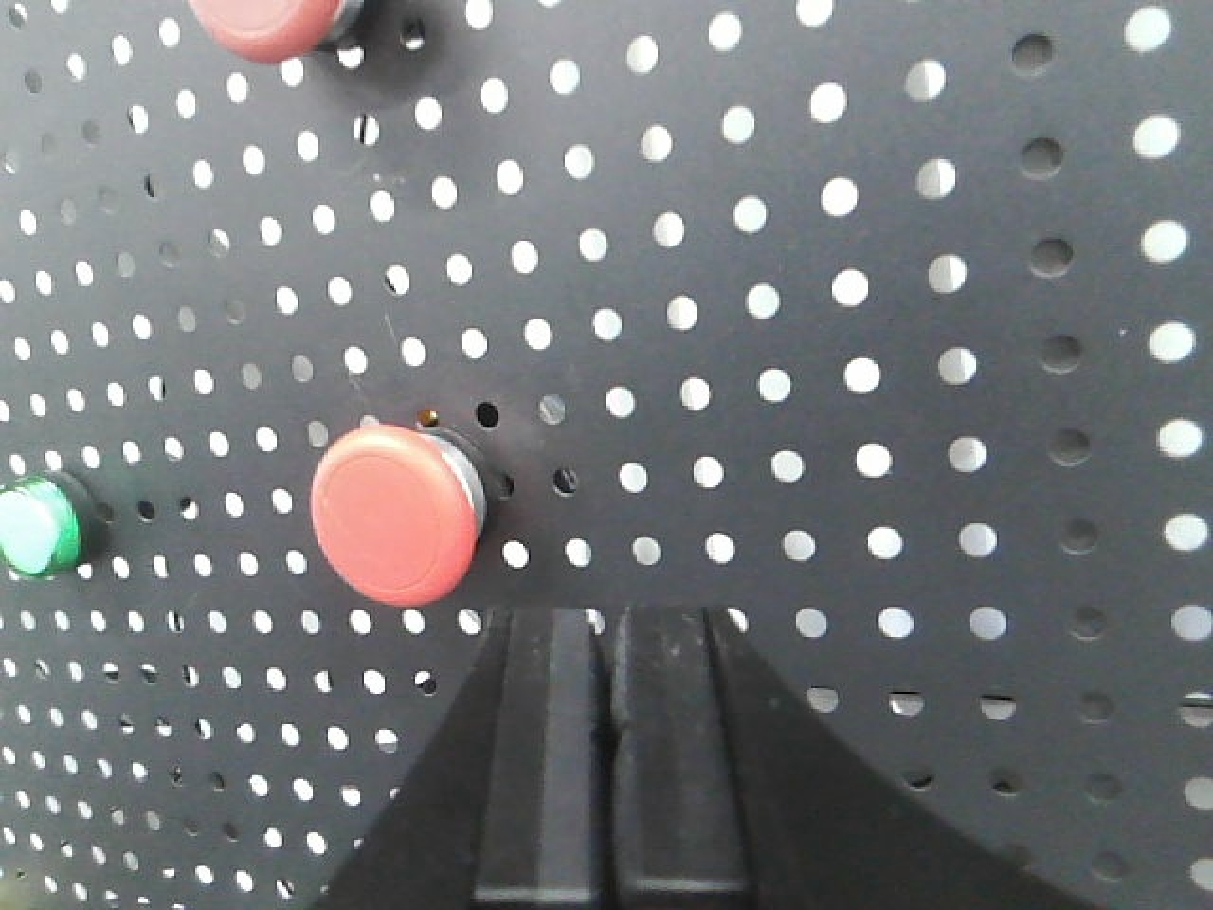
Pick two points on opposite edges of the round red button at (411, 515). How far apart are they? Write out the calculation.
Real span: about 4.0 cm
Endpoints: (318, 468), (476, 549)
Span in pixels = sqrt((476 - 318)^2 + (549 - 468)^2) = 178 px
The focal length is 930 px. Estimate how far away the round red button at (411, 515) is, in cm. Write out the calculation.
Distance from the camera = focal length * real span / span in pixels = 930 * 4.0 / 178 = 20.9 cm
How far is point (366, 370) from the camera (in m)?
0.231
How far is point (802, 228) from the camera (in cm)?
18.2
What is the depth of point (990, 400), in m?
0.175
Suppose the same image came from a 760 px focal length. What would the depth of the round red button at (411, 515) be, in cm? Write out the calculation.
Distance from the camera = focal length * real span / span in pixels = 760 * 4.0 / 178 = 17.1 cm
